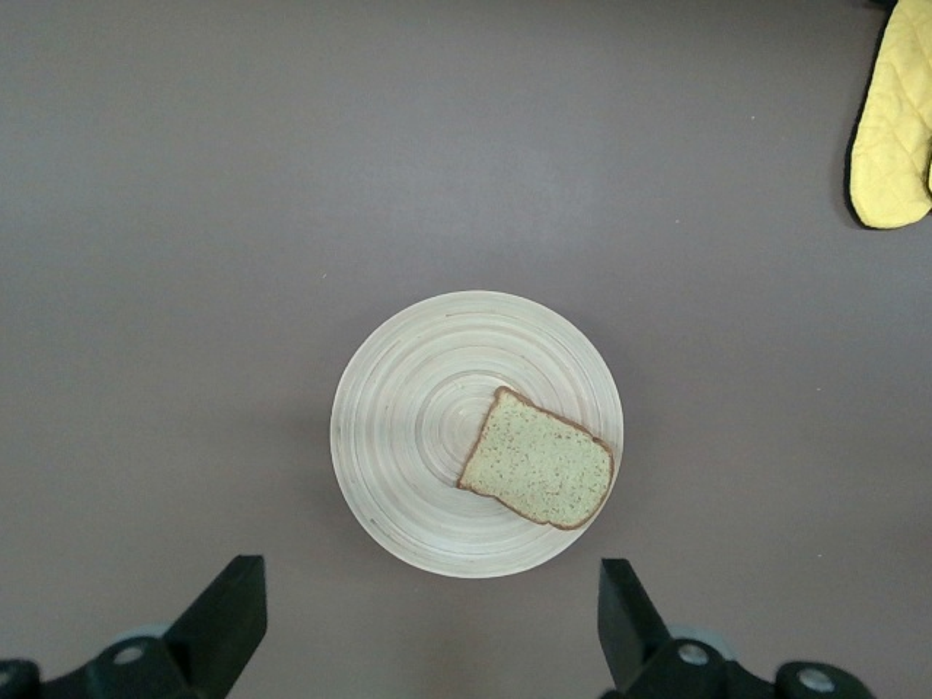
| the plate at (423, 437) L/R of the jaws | Left. |
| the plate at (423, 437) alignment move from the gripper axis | Left by 0.04 m; down by 0.06 m. |
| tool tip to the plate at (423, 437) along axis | 0.43 m. |
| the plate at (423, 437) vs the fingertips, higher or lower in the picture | Higher. |
